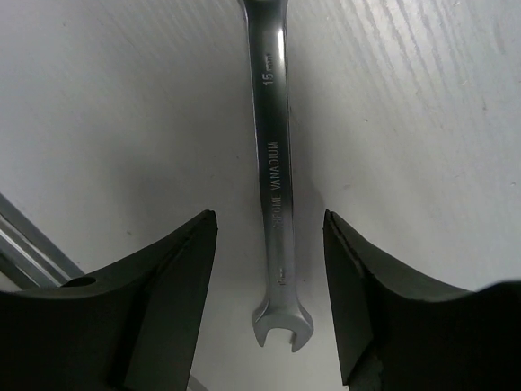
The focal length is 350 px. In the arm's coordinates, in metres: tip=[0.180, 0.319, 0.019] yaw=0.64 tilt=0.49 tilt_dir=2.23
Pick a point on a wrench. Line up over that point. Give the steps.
Wrench: at (280, 310)
Spot straight below the gripper: (269, 214)
Gap right in the image ~ 0.005 m
Gap up in the image ~ -0.059 m
Image right, in the arm's axes = (cos(yaw), sin(yaw)) = (cos(0.64), sin(0.64)) = (0.802, 0.597)
Image up, in the arm's axes = (-sin(yaw), cos(yaw)) = (-0.597, 0.802)
Move = gap right * image right + gap up * image up = 0.005 * (0.802, 0.597) + (-0.059) * (-0.597, 0.802) = (0.039, -0.044) m
Goal = tip + move = (0.180, 0.319) + (0.039, -0.044) = (0.219, 0.275) m
Distance to move = sqrt(0.039**2 + (-0.044)**2) = 0.059 m
Already lined up (within 0.02 m)? 0.059 >= 0.02, so no
